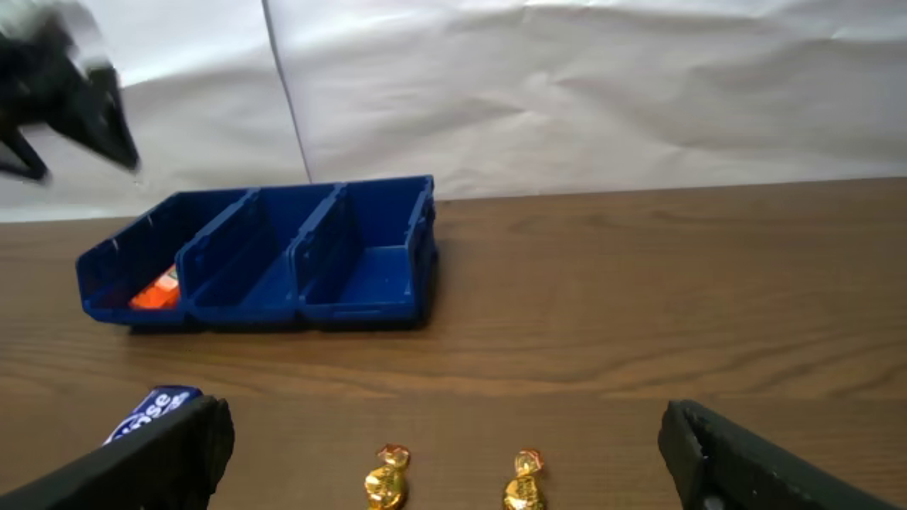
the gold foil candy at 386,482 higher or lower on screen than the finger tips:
lower
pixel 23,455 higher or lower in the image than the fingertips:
lower
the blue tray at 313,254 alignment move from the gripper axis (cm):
left by 12.3 / down by 11.2
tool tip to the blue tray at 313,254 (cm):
32.4
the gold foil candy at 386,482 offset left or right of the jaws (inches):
left by 1.5
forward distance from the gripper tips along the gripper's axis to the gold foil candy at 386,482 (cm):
9.6
